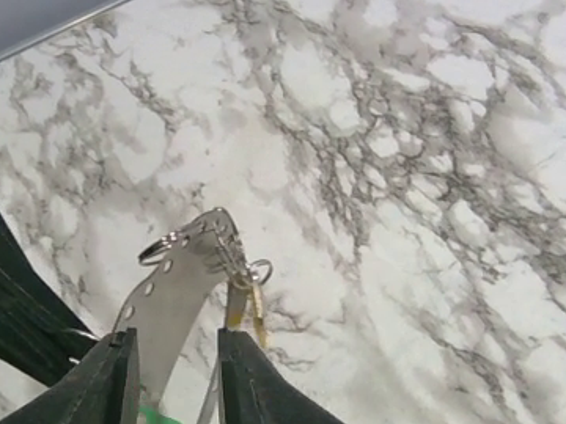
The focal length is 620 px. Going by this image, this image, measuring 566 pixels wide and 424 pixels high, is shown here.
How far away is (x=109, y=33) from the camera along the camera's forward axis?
599mm

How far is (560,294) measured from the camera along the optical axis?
425 millimetres

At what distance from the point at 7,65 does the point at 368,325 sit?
1.407 feet

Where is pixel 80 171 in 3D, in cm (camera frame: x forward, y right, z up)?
(50.5, -16.9, 3.4)

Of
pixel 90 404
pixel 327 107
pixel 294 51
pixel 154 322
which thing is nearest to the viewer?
pixel 90 404

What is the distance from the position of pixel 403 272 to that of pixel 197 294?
0.905 feet

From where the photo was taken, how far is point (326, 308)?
0.426 m

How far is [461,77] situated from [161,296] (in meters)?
0.426

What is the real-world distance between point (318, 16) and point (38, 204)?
306 mm

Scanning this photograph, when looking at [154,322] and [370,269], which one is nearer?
[154,322]

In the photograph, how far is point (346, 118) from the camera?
520 millimetres

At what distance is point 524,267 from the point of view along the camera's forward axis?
1.435ft

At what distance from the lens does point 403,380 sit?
396 millimetres

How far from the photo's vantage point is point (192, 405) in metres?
0.391

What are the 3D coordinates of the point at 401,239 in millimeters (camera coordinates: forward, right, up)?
(454, 83, -20)

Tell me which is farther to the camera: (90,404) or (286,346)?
(286,346)

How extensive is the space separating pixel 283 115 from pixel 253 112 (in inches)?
1.01

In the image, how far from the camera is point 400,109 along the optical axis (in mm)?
522

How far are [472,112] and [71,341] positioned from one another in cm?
42.8

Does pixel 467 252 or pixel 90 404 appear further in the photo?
pixel 467 252

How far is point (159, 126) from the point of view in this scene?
528 millimetres

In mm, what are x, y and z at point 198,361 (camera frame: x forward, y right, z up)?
(408, -57, -102)

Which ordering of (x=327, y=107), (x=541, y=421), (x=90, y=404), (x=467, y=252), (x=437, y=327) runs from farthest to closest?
(x=327, y=107), (x=467, y=252), (x=437, y=327), (x=541, y=421), (x=90, y=404)
